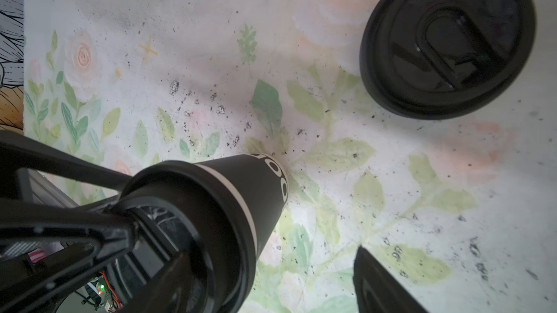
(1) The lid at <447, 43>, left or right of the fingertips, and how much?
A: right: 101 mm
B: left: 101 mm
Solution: A: right: 101 mm
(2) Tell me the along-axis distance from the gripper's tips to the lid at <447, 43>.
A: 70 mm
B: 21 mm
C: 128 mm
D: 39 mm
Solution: A: 70 mm
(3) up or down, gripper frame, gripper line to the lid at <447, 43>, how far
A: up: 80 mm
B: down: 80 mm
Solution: A: up: 80 mm
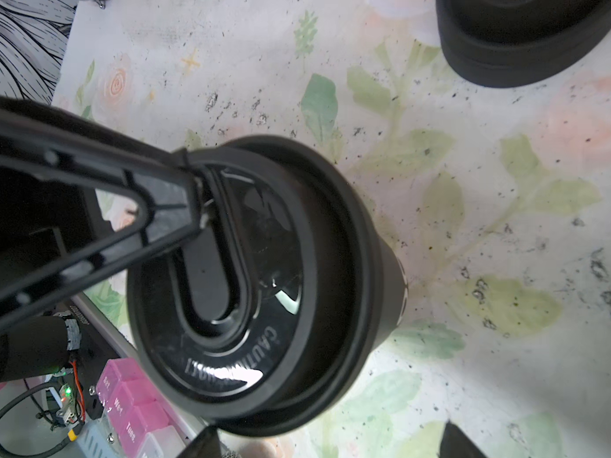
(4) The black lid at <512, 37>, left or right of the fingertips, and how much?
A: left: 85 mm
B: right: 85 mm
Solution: B: right: 85 mm
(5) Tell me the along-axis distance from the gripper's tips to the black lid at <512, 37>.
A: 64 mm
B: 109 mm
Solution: B: 109 mm
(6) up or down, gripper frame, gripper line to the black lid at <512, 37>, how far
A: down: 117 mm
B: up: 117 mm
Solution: B: up: 117 mm
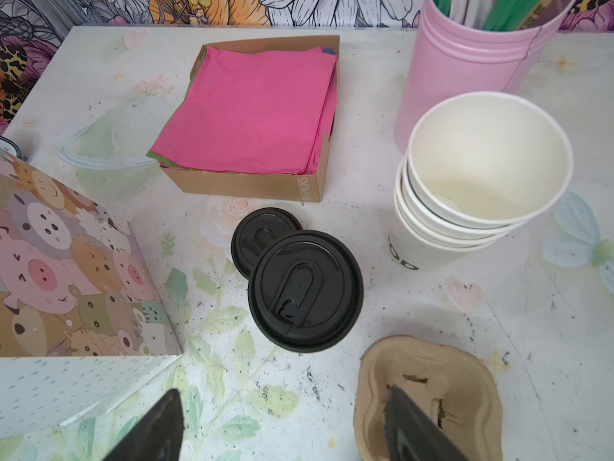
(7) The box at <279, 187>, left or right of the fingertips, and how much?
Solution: left: 9 mm
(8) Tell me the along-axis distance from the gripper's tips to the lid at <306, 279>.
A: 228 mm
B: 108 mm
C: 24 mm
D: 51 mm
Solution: B: 108 mm
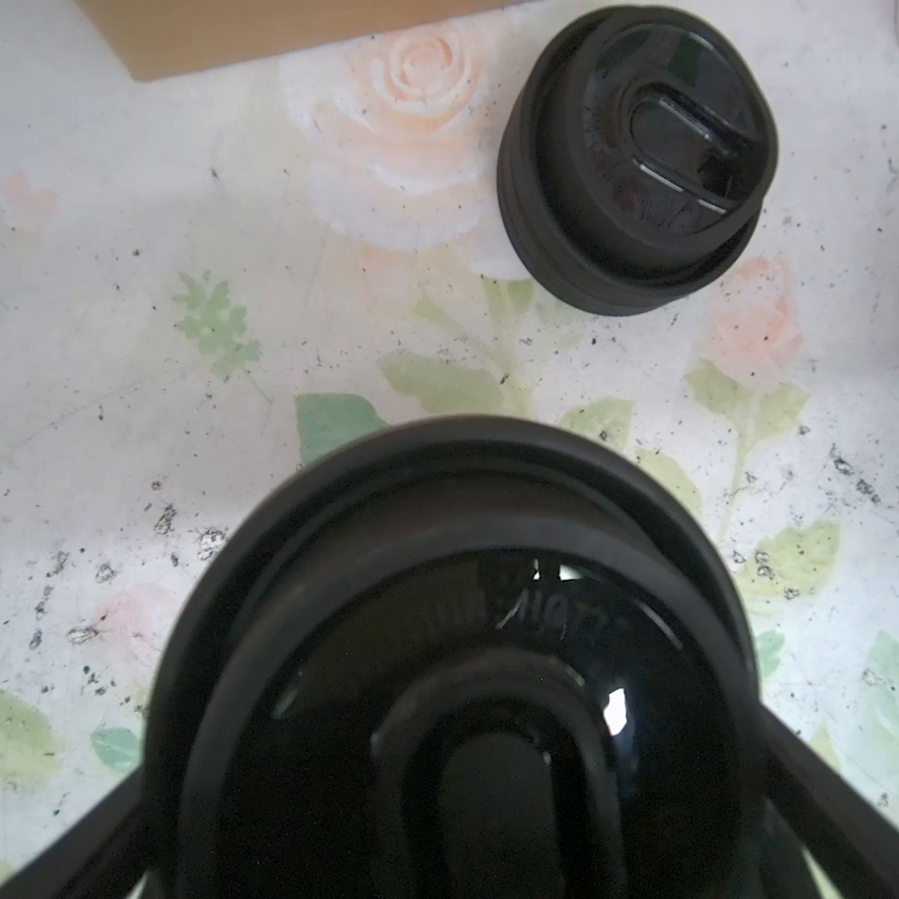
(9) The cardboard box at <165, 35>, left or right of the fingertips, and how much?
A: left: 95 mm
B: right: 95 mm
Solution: A: left: 95 mm
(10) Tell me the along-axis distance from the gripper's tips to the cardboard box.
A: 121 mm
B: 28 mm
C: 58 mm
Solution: A: 121 mm
